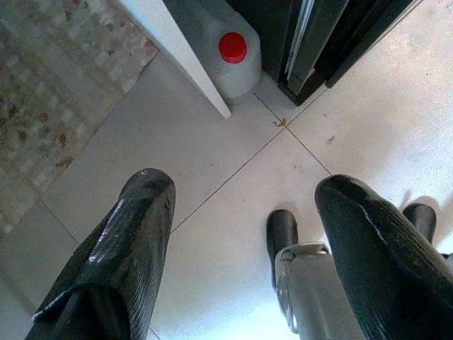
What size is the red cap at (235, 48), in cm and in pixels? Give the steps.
Real size ≈ 4.4 cm
Edges: (219, 48), (246, 48)
Size in the image = 246 - 219 = 27 px
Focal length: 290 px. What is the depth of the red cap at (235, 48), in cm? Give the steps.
Depth = focal length × real size / size in the image = 290 × 4.4 / 27 = 47.3 cm
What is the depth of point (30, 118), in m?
0.745
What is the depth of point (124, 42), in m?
0.705
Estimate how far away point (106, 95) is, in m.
0.716
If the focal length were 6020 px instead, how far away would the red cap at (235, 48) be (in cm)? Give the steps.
Depth = focal length × real size / size in the image = 6020 × 4.4 / 27 = 981.0 cm
